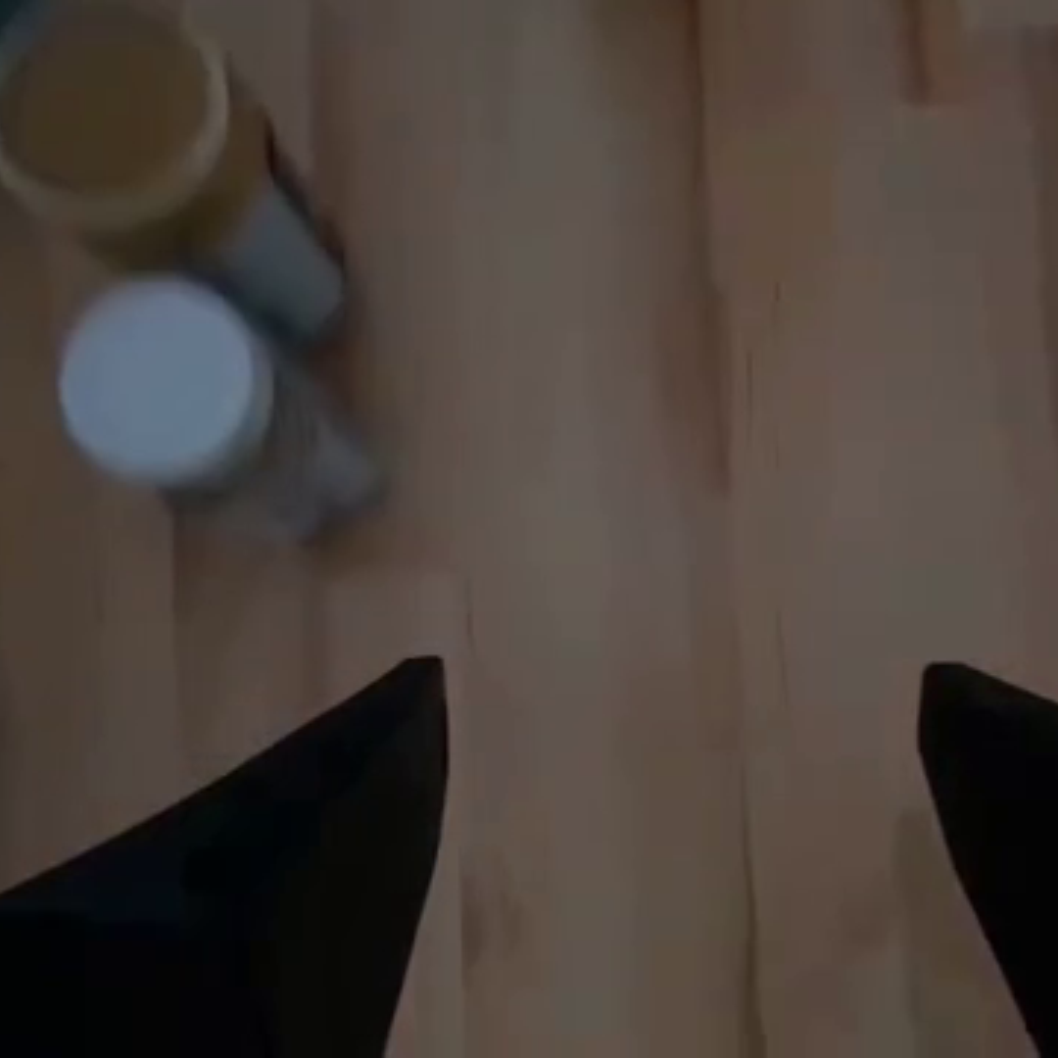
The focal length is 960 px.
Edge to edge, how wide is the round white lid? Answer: 4.7 cm
